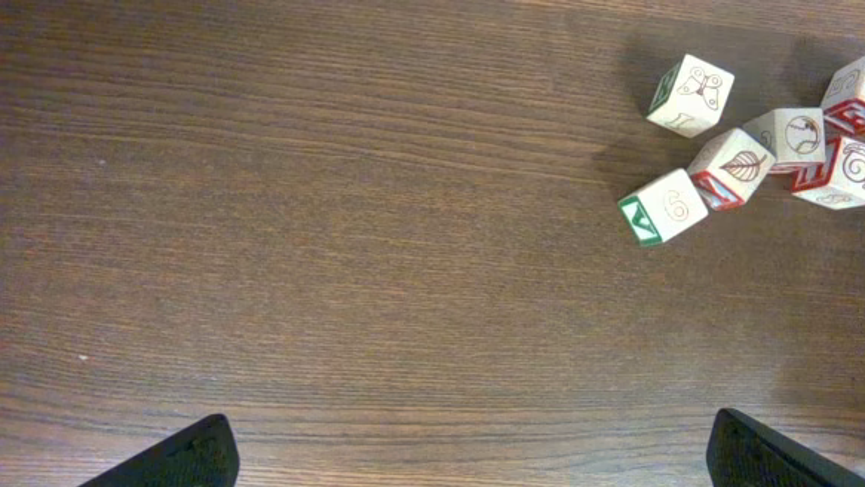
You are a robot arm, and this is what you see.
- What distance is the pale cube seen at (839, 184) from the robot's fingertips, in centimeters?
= 27.5
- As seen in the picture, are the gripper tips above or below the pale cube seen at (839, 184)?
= below
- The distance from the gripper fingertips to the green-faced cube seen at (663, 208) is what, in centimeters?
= 20.1
